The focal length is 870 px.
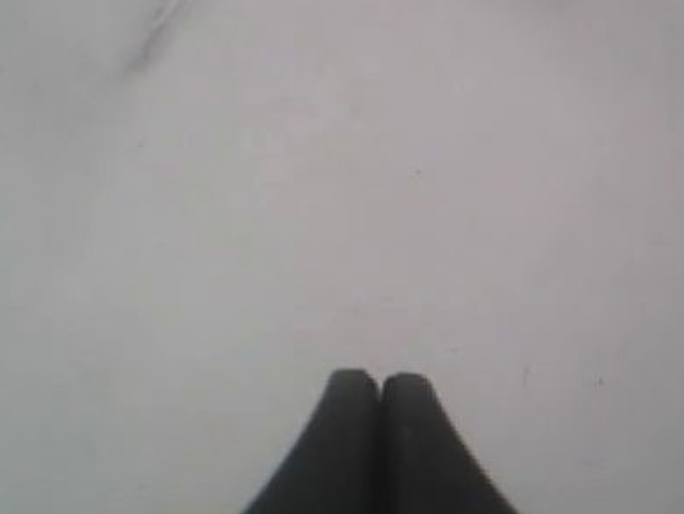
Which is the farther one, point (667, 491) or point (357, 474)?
point (667, 491)

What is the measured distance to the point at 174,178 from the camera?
1.037 ft

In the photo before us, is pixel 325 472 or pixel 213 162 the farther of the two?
pixel 213 162

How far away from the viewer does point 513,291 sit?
1.002 feet

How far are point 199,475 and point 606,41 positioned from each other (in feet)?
0.691

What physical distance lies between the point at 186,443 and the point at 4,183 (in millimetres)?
115

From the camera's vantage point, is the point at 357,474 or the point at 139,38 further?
the point at 139,38

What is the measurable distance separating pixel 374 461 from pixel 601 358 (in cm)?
22.7

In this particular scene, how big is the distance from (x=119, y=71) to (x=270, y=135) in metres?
0.059

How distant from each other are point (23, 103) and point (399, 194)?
0.140 metres

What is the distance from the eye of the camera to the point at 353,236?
310 mm

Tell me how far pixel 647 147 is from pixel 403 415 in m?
0.226

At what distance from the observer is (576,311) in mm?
303

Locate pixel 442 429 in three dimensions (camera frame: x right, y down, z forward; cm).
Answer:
(1.1, 1.9, 9.9)

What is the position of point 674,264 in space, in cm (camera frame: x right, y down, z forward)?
(11.5, 0.3, 29.9)

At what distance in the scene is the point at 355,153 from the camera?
309 millimetres

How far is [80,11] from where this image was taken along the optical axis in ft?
1.036

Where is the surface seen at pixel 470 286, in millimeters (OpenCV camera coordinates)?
(45, 10, 307)

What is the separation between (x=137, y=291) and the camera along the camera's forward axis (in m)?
0.320

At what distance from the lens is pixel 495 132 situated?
30.3 cm

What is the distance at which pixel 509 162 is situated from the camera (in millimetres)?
303
